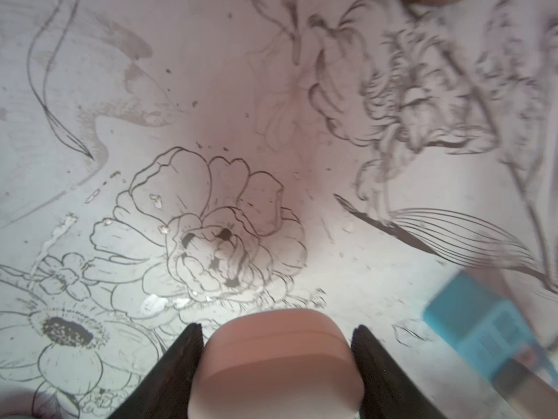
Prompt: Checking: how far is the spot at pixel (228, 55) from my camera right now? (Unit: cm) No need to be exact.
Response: Looks like 10 cm.

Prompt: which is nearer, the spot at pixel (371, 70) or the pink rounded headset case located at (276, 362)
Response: The pink rounded headset case located at (276, 362) is nearer.

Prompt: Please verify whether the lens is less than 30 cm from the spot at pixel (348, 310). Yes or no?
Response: yes

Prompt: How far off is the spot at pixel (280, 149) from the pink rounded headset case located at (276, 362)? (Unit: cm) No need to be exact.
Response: That's roughly 9 cm.

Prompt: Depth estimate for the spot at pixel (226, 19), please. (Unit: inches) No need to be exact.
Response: Roughly 4 in.

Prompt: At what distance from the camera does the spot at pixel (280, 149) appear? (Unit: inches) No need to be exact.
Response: The camera is 5 in from the spot at pixel (280, 149).

